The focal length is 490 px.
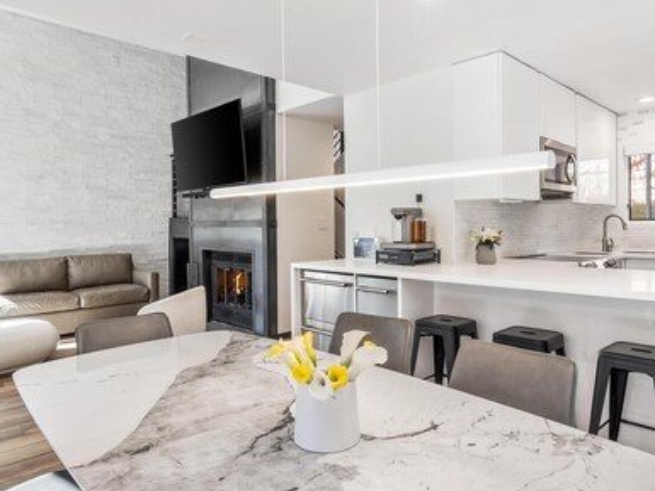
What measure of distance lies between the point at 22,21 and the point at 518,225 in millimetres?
5962

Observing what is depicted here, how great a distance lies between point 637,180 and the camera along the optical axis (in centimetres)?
523

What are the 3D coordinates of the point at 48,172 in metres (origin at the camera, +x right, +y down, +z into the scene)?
(-3.32, -0.88, 6.04)

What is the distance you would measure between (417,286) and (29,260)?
471 cm

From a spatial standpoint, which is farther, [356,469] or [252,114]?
[252,114]

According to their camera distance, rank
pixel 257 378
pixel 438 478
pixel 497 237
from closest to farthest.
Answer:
pixel 438 478, pixel 257 378, pixel 497 237

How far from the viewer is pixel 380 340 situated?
2.15m

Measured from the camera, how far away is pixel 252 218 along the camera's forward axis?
17.0 ft

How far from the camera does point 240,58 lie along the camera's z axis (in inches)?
142

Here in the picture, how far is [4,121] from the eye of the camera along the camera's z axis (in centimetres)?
578

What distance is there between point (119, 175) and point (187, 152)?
134 cm

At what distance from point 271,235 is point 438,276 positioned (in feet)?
8.07

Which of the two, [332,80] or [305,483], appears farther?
[332,80]

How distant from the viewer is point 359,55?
11.5 ft

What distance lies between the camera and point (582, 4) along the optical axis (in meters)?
2.64

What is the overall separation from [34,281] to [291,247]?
2.95 meters

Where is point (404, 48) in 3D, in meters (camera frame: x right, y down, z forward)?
(0.54, -1.37, 3.38)

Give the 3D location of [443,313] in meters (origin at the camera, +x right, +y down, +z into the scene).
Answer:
(0.79, 0.46, 3.29)

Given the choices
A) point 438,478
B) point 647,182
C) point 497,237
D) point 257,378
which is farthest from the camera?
point 647,182

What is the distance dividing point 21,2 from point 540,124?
138 inches

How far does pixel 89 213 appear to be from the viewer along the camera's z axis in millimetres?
6332

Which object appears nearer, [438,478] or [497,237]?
[438,478]

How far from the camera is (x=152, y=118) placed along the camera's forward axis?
681cm
